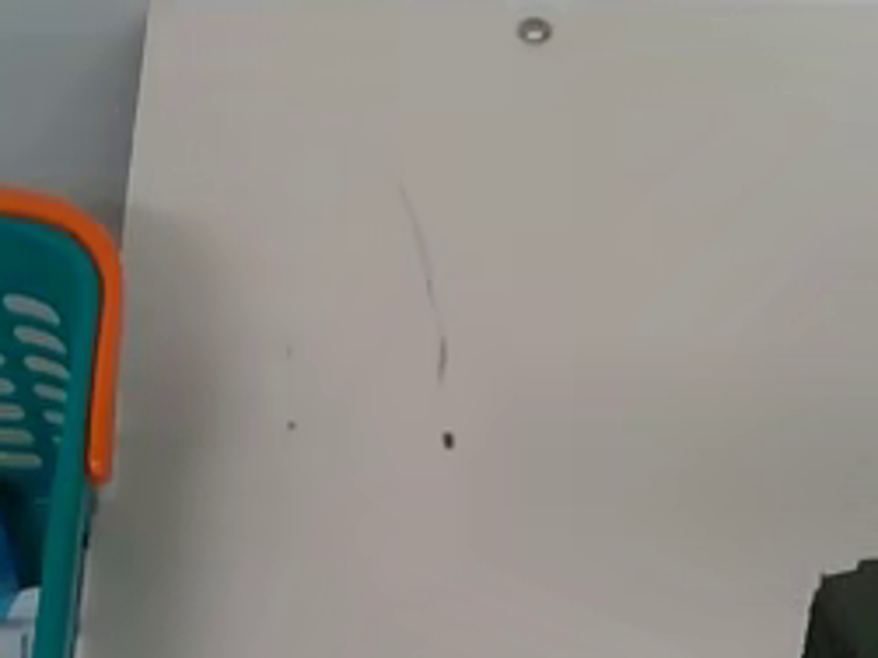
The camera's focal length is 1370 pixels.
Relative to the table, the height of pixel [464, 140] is 0 mm.
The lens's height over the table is 441 mm.
